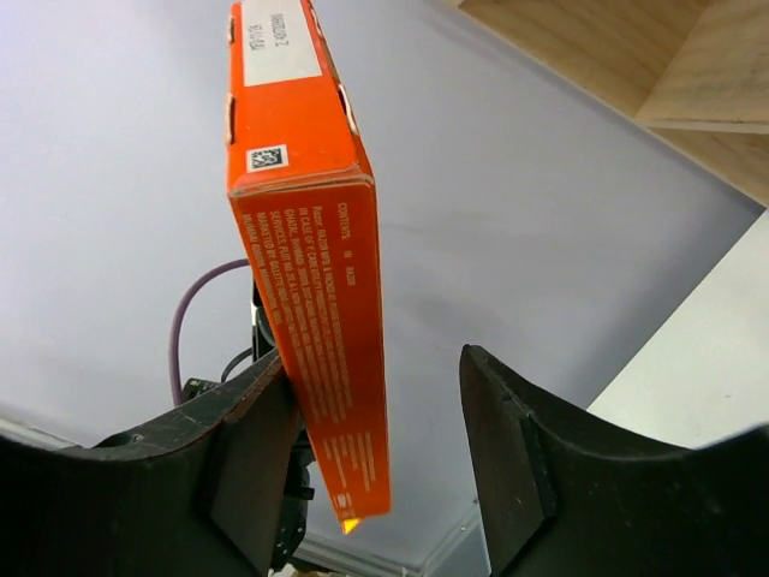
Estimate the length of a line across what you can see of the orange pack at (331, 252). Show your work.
True size ≈ 2.5 cm
Edges: (256, 277), (377, 238)
Size in the image = √((377 − 256)² + (277 − 238)²) = 127 px
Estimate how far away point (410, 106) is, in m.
0.516
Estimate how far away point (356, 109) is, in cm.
51.8
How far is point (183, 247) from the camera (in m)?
0.592
